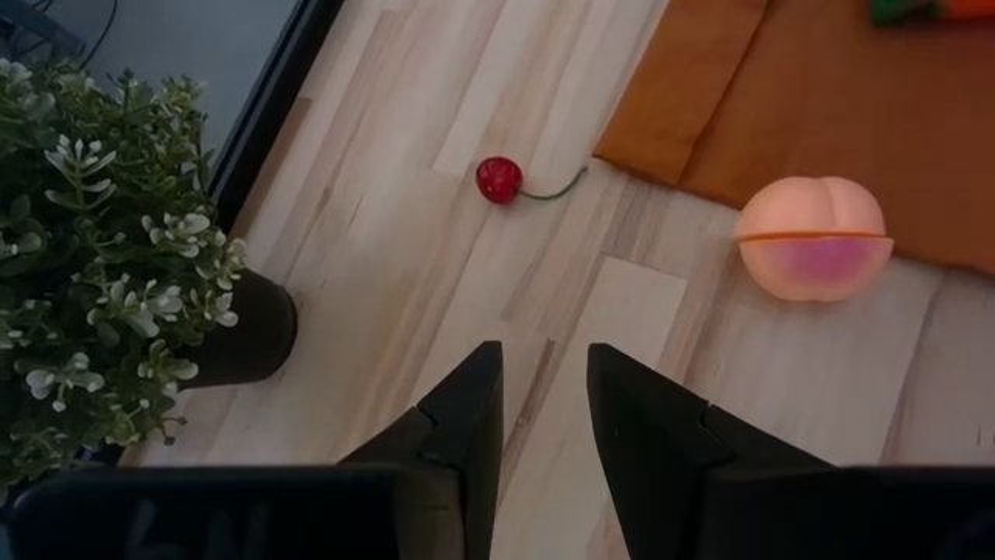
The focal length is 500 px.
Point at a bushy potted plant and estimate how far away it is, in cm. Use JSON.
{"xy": [94, 265], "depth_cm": 16.6}
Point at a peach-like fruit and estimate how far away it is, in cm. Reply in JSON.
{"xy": [812, 238], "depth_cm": 18.6}
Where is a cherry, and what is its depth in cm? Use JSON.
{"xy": [498, 179], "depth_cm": 27.2}
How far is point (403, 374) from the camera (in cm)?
28.5
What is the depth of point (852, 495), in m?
0.037
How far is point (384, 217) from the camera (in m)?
0.315
